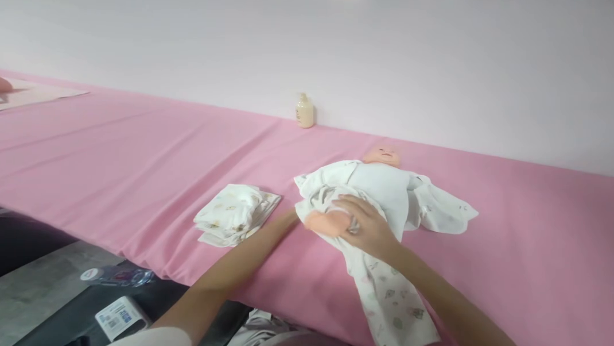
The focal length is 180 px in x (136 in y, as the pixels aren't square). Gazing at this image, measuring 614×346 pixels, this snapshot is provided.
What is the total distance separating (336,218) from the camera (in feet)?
0.795

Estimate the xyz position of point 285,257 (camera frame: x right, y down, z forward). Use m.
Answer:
(-0.042, 0.218, 0.347)

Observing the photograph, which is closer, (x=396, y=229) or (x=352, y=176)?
(x=396, y=229)

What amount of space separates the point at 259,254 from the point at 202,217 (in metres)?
0.164

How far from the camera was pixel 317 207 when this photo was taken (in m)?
0.349

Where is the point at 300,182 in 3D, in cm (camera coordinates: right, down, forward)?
(-1.5, 3.5, 50.2)

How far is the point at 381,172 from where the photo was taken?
0.448 m

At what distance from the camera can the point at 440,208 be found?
404mm

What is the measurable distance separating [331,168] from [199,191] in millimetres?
361

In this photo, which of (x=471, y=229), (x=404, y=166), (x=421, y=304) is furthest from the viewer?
(x=404, y=166)

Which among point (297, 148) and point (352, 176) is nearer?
point (352, 176)

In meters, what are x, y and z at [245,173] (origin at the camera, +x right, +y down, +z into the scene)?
(-0.179, 0.003, 0.563)

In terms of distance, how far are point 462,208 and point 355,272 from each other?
360mm

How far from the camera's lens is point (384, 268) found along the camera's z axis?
0.286 meters

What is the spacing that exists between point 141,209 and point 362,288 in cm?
55.0

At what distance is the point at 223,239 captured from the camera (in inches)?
15.19

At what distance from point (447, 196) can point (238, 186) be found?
0.529 m

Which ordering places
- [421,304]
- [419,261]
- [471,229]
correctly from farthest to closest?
[471,229] > [421,304] > [419,261]

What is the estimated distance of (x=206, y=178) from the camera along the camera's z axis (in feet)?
1.798

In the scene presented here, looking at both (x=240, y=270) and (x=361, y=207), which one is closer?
(x=361, y=207)

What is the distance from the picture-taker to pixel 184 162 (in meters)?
0.623

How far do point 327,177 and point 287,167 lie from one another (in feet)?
0.504

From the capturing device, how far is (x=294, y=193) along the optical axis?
1.649 ft
